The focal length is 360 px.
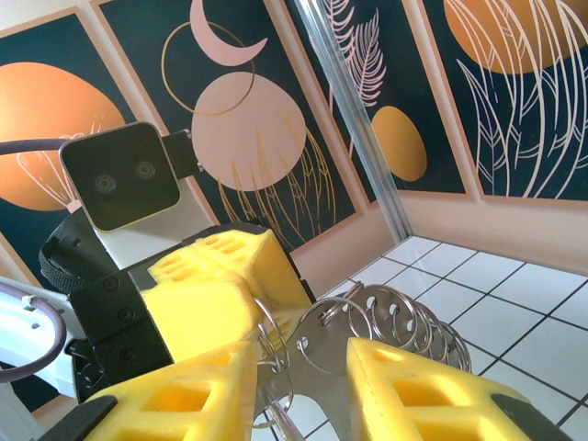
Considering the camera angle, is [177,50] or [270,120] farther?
[270,120]

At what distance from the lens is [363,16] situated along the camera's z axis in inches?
27.28

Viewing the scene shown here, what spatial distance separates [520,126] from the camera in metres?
0.53

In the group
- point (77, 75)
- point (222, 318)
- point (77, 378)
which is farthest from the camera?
point (77, 75)

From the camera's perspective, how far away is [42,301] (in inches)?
11.41

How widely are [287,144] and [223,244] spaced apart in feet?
2.33

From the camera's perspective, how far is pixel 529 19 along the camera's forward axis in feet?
1.48

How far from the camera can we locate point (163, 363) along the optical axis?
0.532ft

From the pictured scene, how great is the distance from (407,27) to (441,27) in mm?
72

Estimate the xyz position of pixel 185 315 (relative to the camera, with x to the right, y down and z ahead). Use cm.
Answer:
(-3.2, 2.7, 10.7)

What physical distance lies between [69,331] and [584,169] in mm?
622

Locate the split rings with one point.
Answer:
[395, 317]

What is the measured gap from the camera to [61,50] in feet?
2.11

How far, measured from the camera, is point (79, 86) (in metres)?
0.66

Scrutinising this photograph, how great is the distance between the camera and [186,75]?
0.73m

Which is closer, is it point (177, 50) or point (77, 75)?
point (77, 75)

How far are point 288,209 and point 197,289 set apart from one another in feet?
2.43

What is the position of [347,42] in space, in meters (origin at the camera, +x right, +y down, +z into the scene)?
(0.115, -0.387, 0.770)
